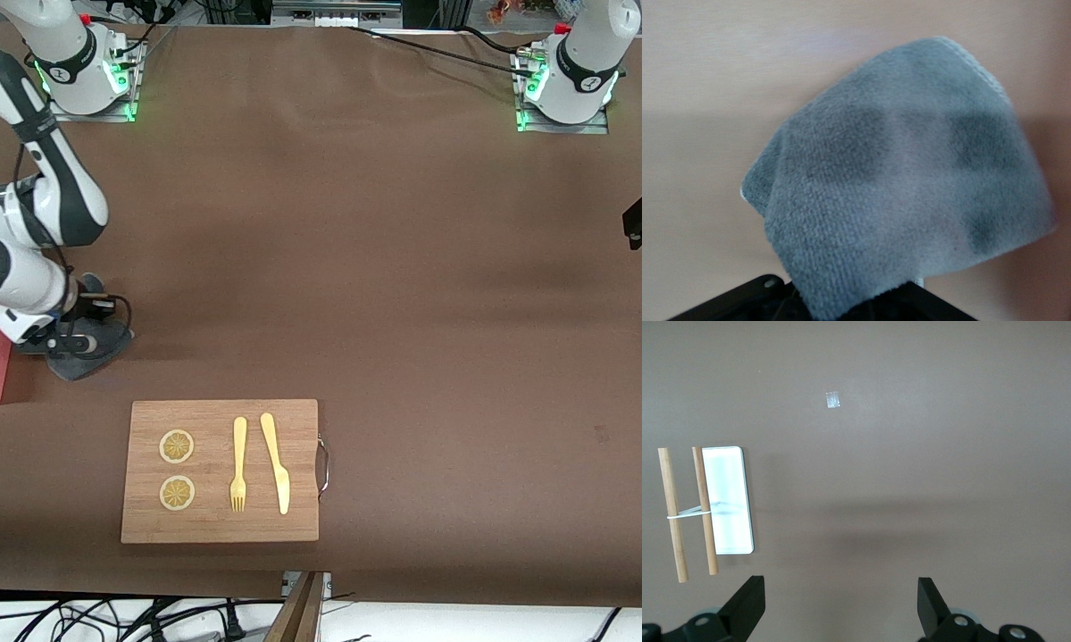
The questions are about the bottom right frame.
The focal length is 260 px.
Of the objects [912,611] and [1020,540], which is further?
[912,611]

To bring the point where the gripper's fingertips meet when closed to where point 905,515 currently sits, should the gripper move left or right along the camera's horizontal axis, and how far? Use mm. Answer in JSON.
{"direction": "right", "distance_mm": 108}

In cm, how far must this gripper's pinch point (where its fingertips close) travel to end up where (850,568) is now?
43.0

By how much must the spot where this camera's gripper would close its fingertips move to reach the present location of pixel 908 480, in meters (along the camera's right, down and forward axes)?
(0.112, -0.070, 0.374)

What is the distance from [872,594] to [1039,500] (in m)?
0.40

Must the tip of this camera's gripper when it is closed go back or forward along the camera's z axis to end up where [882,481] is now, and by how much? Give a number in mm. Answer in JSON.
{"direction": "forward", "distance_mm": 379}

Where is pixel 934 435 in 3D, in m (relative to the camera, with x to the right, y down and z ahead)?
(0.153, -0.098, 0.522)

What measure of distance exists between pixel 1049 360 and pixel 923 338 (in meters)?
0.24

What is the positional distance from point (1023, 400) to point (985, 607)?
43.9cm

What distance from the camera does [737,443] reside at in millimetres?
556

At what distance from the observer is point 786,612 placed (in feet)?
1.98

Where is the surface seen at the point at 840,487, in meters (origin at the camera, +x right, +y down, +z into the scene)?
(-0.039, 0.006, 0.551)

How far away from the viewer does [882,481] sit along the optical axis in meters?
0.54

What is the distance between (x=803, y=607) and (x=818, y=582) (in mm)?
75

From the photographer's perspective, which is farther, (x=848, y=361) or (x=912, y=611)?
(x=912, y=611)

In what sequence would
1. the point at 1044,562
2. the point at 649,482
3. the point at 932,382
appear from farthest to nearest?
1. the point at 649,482
2. the point at 1044,562
3. the point at 932,382

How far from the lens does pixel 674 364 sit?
54.2 cm

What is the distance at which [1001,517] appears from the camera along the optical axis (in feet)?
1.75

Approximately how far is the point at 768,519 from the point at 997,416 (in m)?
0.52

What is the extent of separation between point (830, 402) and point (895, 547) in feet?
1.10

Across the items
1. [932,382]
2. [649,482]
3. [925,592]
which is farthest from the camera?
[649,482]

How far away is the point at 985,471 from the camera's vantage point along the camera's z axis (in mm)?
524

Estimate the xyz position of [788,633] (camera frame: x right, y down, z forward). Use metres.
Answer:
(-0.166, 0.353, 0.610)

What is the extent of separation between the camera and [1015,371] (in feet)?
1.62

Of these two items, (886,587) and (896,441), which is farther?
(886,587)

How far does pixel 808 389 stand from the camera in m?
0.53

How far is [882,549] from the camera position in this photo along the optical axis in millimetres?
563
